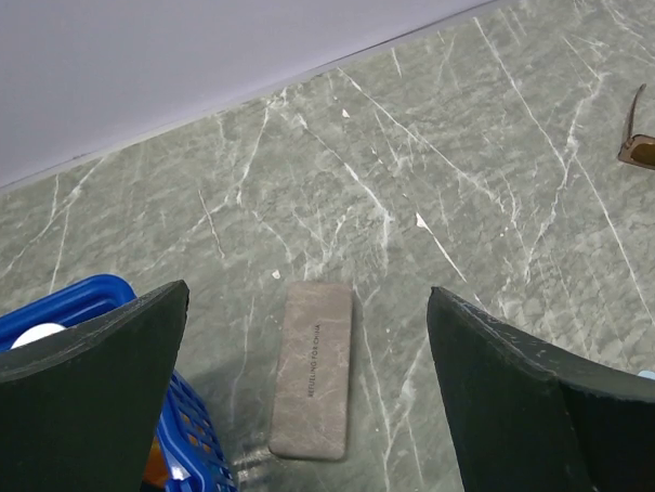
the closed case at (314, 370) observed depth: 38.5 centimeters
extra camera distance the point at (604, 169) compared to the point at (33, 455): 44.5 centimeters
Euclidean distance the point at (368, 184) to the closed case at (314, 370): 24.0 centimeters
the point at (371, 293) camera distance: 45.5 centimeters
3D dist the point at (447, 24) to the point at (604, 169): 32.9 centimeters
nearest to cam (the point at (401, 332)|the point at (447, 24)): The point at (401, 332)
